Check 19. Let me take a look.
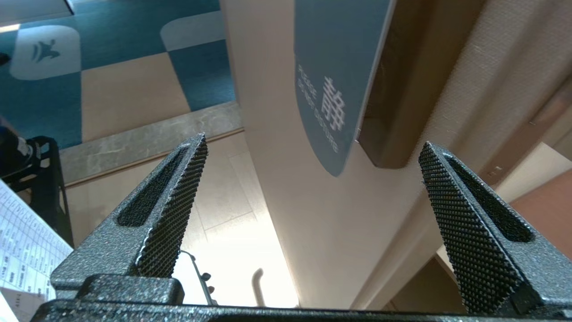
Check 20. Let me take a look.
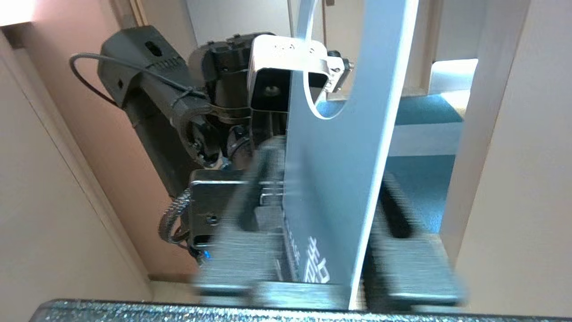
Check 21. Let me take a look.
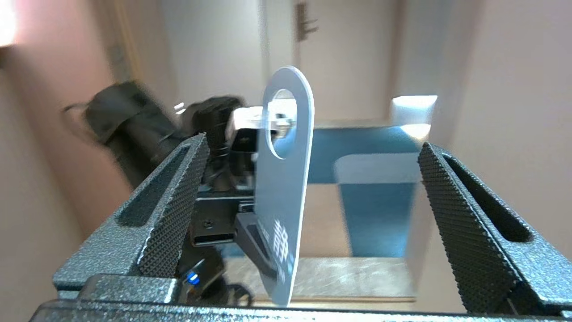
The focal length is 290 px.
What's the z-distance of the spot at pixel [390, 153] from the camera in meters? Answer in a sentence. The camera sees the spot at pixel [390, 153] at a depth of 2.377 m.
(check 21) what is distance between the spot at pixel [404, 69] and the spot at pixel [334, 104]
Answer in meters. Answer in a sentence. The spot at pixel [404, 69] and the spot at pixel [334, 104] are 0.742 m apart.
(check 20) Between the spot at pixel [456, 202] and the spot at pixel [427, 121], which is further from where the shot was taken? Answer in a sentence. Seen from the camera, of the spot at pixel [427, 121] and the spot at pixel [456, 202] the further one is the spot at pixel [427, 121].
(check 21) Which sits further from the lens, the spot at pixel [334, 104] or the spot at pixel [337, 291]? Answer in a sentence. Comparing the spot at pixel [334, 104] and the spot at pixel [337, 291], the more distant object is the spot at pixel [334, 104].
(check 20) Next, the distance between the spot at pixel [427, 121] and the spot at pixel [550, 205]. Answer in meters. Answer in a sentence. The straight-line distance between the spot at pixel [427, 121] and the spot at pixel [550, 205] is 1.932 m.
